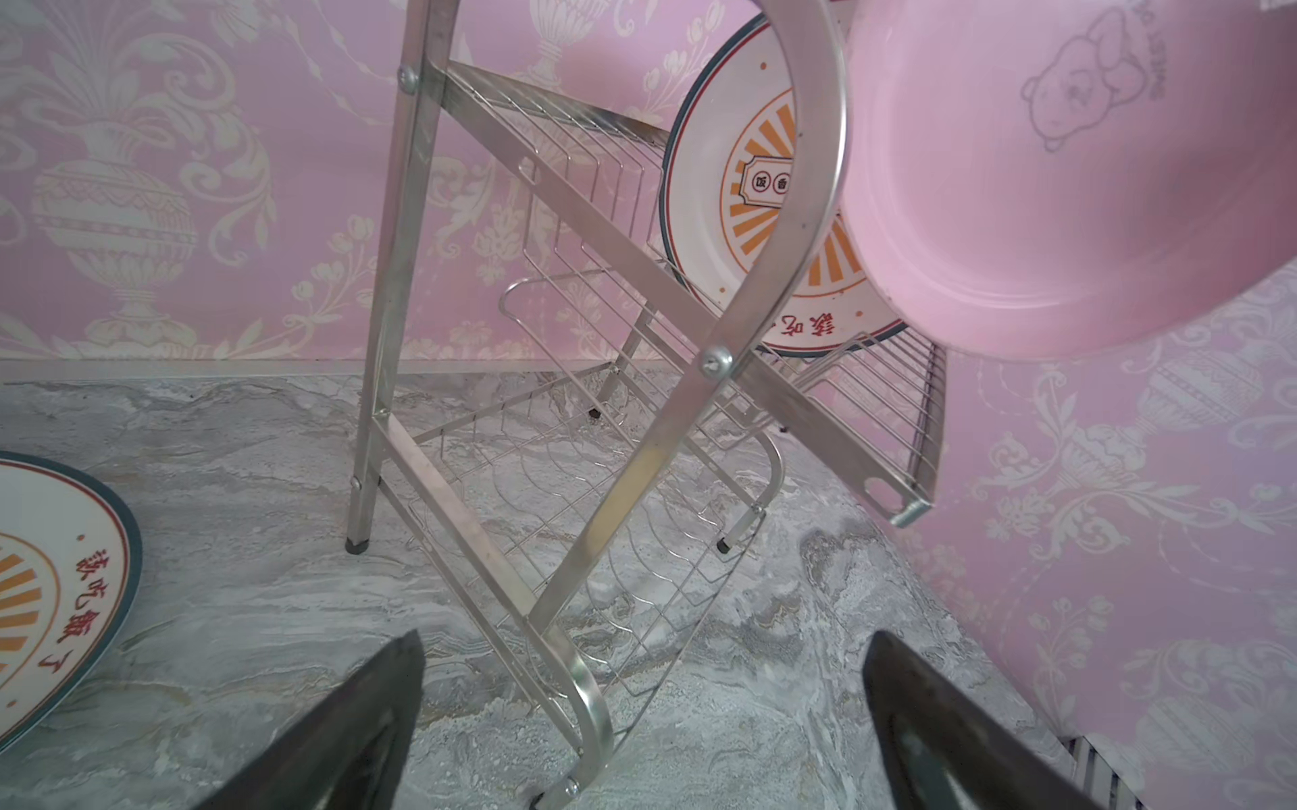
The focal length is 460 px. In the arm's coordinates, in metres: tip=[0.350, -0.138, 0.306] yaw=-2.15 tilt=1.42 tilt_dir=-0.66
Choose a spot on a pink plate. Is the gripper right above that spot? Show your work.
Pink plate: pixel (1069, 190)
Going straight down, the gripper lands: below the picture
Gap right in the picture ≈ 0.137 m
Gap up in the picture ≈ 0.154 m
Picture right, in the arm's axes = (cos(yaw), sin(yaw)) = (cos(-2.15), sin(-2.15)) = (-0.547, -0.837)
Picture up, in the arm's axes = (-sin(yaw), cos(yaw)) = (0.837, -0.547)
Move = gap right * picture right + gap up * picture up = 0.137 * (-0.547, -0.837) + 0.154 * (0.837, -0.547) = (0.054, -0.199) m
Goal = tip + move = (0.350, -0.138) + (0.054, -0.199) = (0.404, -0.337) m
Distance to move = sqrt(0.054^2 + (-0.199)^2) = 0.206 m
Lined up (within 0.02 m)? 0.206 >= 0.02, so no
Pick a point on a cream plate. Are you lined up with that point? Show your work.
Cream plate: pixel (727, 167)
Going straight down, the gripper lands: below the picture
Gap right in the picture ≈ 0.038 m
Gap up in the picture ≈ 0.291 m
Picture right, in the arm's axes = (cos(yaw), sin(yaw)) = (cos(-2.15), sin(-2.15)) = (-0.547, -0.837)
Picture up, in the arm's axes = (-sin(yaw), cos(yaw)) = (0.837, -0.547)
Move = gap right * picture right + gap up * picture up = 0.038 * (-0.547, -0.837) + 0.291 * (0.837, -0.547) = (0.223, -0.191) m
Goal = tip + move = (0.350, -0.138) + (0.223, -0.191) = (0.573, -0.329) m
Distance to move = sqrt(0.223^2 + (-0.191)^2) = 0.294 m
Lined up (within 0.02 m)? 0.294 >= 0.02, so no
